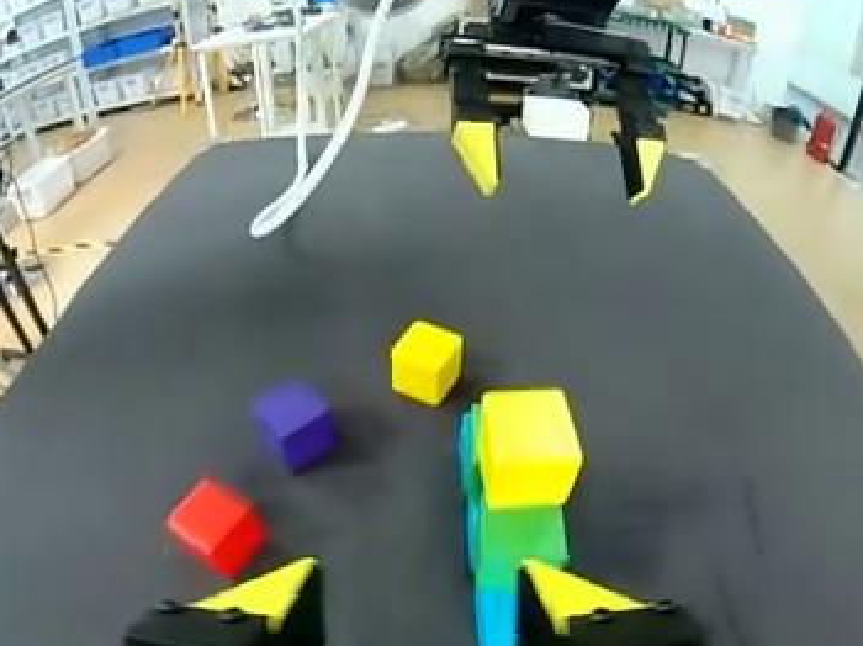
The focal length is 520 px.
Would the centred yellow cube seen at 528,452 go between two walls 1.9 centimeters apart? (yes/no)
No
To pick up the blue cube seen at 292,410, how wide is it across (centimetres)? Round it.
3 centimeters
Need the farther of the centred yellow cube seen at 528,452 and the blue cube seen at 292,410 from the camera.
The blue cube
Give me the range from the camera to the red cube seen at 215,521. [centimetres] Round it.
21 centimeters
